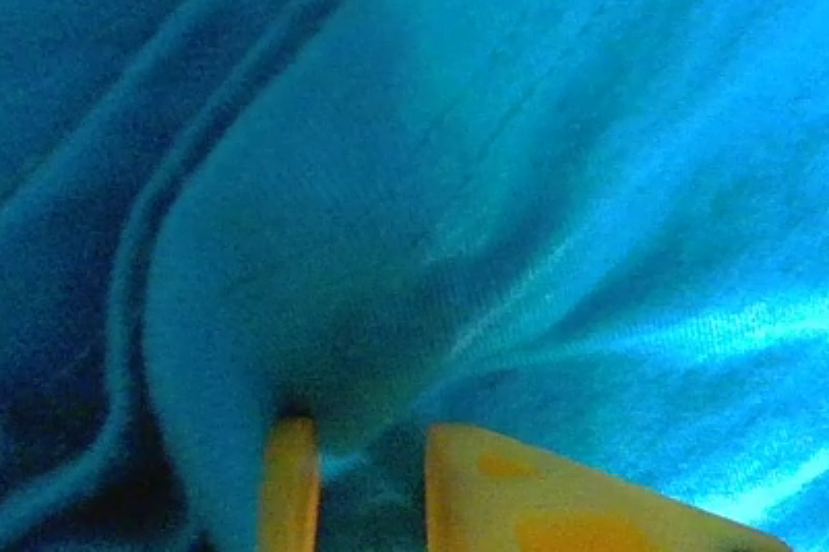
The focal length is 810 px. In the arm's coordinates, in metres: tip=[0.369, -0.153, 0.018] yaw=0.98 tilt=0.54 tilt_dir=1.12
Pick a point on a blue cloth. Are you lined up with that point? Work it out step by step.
Blue cloth: pixel (550, 94)
Where the gripper would land: (366, 466)
Gap right in the picture: about 0.020 m
Gap up in the picture: about 0.042 m
Picture right, in the arm's axes = (cos(yaw), sin(yaw)) = (cos(0.98), sin(0.98)) = (0.557, 0.830)
Picture up, in the arm's axes = (-sin(yaw), cos(yaw)) = (-0.830, 0.557)
Move = gap right * picture right + gap up * picture up = 0.020 * (0.557, 0.830) + 0.042 * (-0.830, 0.557) = (-0.024, 0.040) m
Goal = tip + move = (0.369, -0.153) + (-0.024, 0.040) = (0.345, -0.113) m
Length of the move = sqrt((-0.024)^2 + 0.040^2) = 0.047 m
Lined up (within 0.02 m)? 0.047 >= 0.02, so no
